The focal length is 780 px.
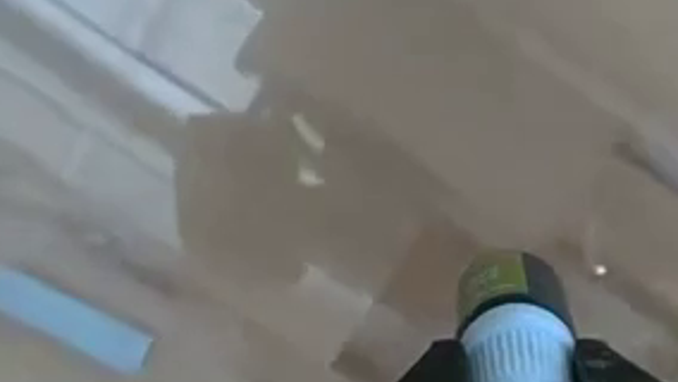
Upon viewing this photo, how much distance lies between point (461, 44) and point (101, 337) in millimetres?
93

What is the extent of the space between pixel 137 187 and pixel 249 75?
3.1cm

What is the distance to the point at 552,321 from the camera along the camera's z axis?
0.109 metres

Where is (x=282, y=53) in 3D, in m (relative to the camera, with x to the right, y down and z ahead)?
(-0.010, -0.025, 0.148)

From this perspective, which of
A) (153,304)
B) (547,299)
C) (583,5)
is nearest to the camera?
(547,299)

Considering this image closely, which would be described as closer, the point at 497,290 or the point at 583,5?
the point at 497,290

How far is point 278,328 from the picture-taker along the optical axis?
0.525 ft

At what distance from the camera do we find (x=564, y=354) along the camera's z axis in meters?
0.104

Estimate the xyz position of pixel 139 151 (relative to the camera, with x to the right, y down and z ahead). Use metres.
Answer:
(-0.037, -0.007, 0.155)

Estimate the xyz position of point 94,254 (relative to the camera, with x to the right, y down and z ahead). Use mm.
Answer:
(-47, 13, 160)

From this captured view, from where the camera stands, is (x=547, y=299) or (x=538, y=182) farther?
(x=538, y=182)

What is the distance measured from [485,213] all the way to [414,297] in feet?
0.074

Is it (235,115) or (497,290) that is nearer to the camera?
(497,290)

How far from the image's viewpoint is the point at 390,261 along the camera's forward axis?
15.5 centimetres

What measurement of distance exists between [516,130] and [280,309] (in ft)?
0.195

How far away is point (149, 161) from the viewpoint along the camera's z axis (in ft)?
0.510

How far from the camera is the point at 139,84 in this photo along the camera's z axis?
0.153m

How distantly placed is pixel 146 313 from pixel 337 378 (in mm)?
41

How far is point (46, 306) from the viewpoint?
164 millimetres

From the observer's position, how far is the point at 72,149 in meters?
0.156

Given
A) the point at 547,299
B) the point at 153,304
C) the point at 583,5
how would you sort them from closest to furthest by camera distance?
the point at 547,299, the point at 583,5, the point at 153,304

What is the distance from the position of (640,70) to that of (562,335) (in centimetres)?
6.1

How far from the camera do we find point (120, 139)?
15.5 centimetres
